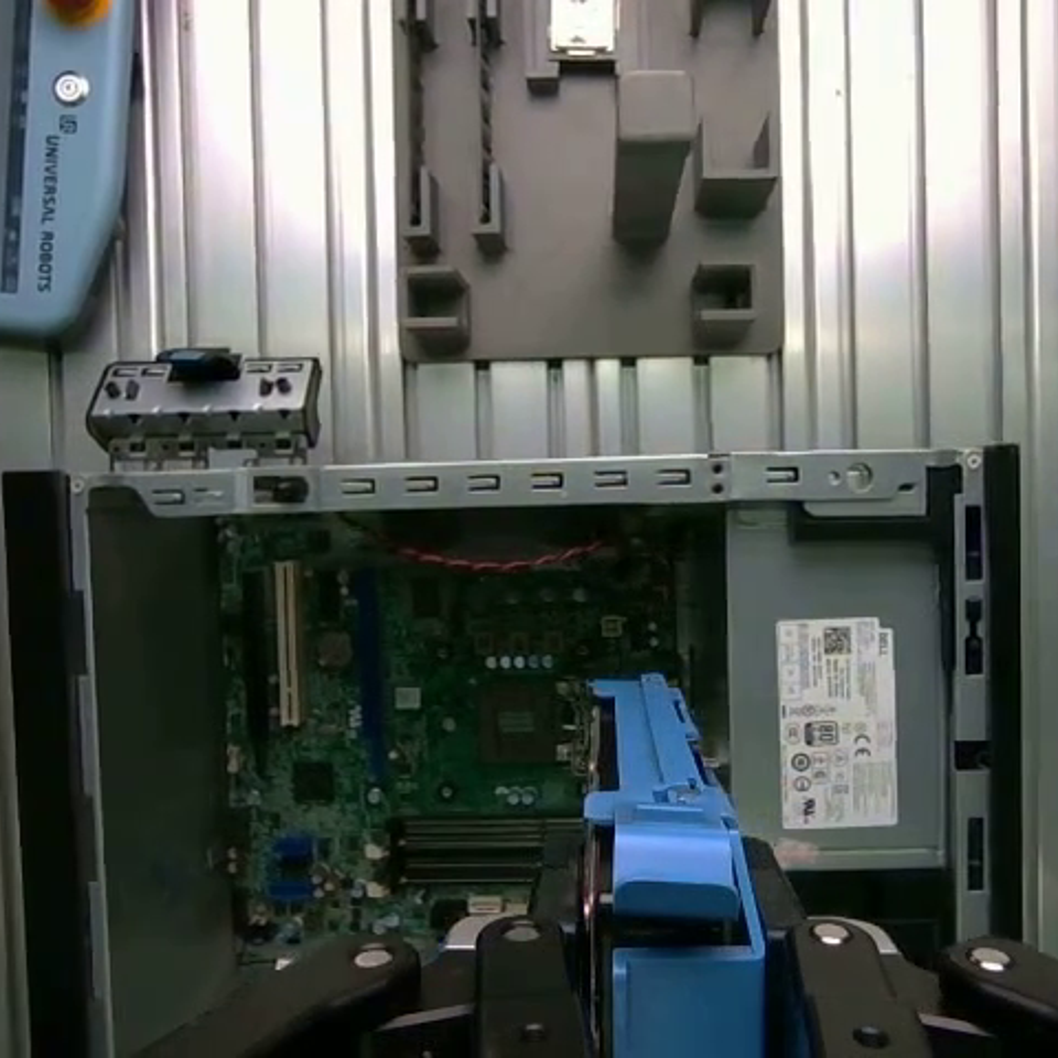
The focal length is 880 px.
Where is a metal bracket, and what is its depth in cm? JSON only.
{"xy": [184, 406], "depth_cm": 34.3}
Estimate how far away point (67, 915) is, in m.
0.312
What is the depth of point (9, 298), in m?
0.442
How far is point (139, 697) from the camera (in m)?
0.357
